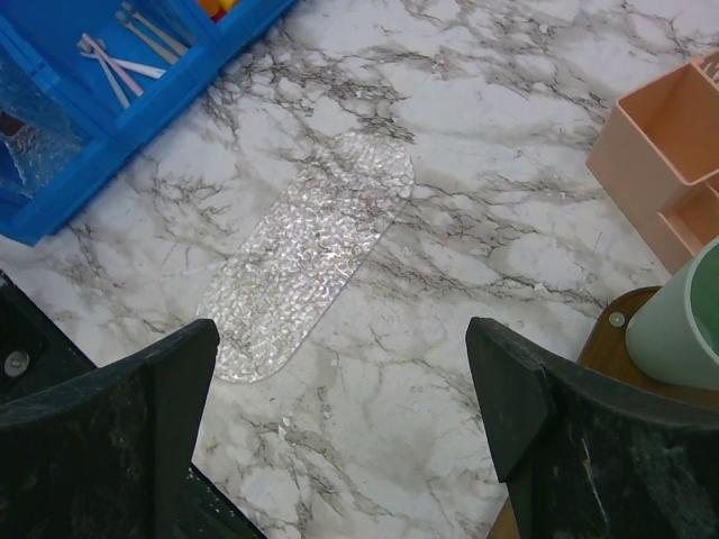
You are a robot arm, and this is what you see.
<question>Checking: how far is the mint green cup @ (680, 326) from my camera right now?</question>
<answer>About 9 inches from the camera.</answer>
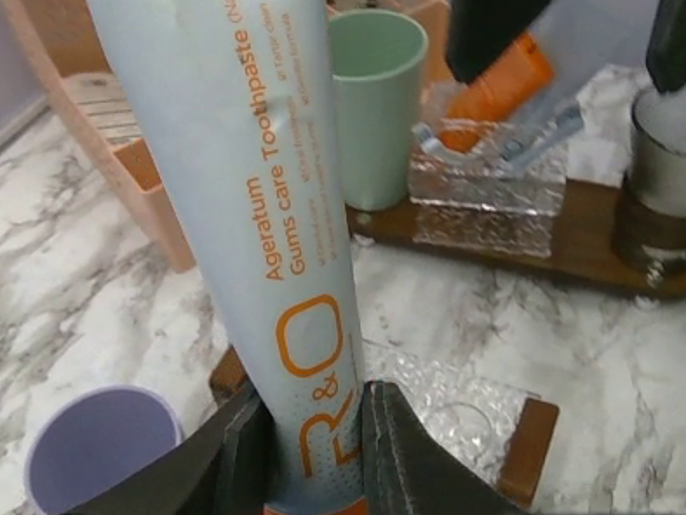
<question>Checking: how far is point (369, 30) from my camera right now?</question>
<answer>About 20 inches from the camera.</answer>
